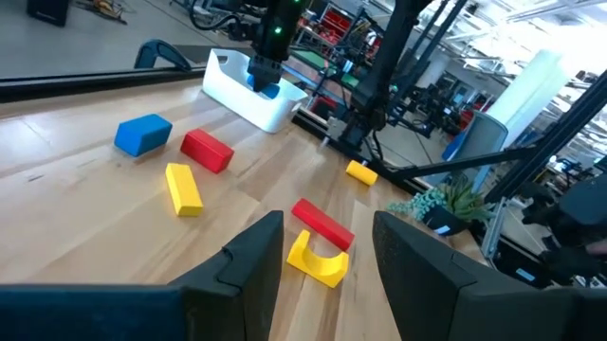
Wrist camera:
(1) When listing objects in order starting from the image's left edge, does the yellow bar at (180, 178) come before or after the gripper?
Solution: before
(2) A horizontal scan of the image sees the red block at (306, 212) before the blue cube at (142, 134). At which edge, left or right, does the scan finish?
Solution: left
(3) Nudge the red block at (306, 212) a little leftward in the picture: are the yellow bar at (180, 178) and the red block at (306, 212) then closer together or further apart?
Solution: closer together
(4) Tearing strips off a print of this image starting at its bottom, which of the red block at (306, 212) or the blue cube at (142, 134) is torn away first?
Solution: the red block
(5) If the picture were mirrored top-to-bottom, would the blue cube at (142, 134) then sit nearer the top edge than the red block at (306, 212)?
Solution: no
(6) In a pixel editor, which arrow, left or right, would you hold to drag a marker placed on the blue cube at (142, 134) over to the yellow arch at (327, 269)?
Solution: right
